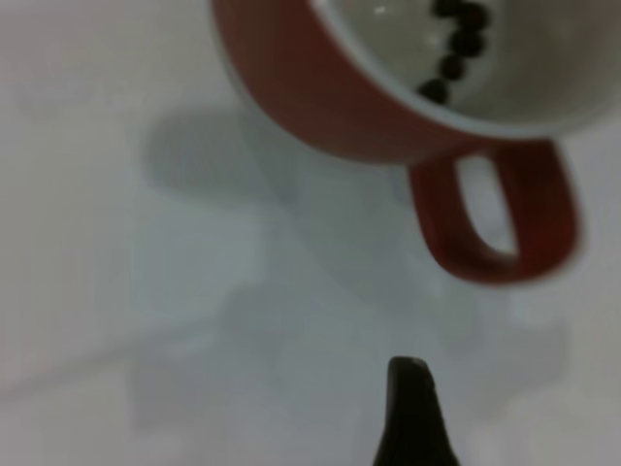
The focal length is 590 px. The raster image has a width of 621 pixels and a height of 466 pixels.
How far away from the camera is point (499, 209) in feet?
0.719

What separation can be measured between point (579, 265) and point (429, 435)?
164mm

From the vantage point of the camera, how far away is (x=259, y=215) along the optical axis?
0.199 metres

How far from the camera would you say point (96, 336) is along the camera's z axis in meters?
0.193

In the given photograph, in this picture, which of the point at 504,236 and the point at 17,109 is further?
the point at 504,236

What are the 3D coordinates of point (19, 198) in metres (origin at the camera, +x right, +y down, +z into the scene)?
(-0.087, -0.012, 0.182)

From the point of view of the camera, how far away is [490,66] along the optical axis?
0.207 meters

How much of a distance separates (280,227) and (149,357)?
0.202 feet

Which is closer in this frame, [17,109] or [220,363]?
[17,109]

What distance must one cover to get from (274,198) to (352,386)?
7.5 centimetres

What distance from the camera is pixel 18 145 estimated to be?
0.591 ft

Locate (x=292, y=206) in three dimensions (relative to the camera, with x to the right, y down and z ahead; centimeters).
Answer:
(-0.4, -1.1, 20.1)

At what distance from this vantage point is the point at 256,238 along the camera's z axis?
0.200 meters

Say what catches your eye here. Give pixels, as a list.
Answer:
- red cup (388, 87)

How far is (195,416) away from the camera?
0.204m

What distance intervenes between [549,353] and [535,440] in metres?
0.036

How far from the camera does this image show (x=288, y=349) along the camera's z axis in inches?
8.19

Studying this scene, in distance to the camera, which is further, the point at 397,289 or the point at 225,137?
the point at 397,289
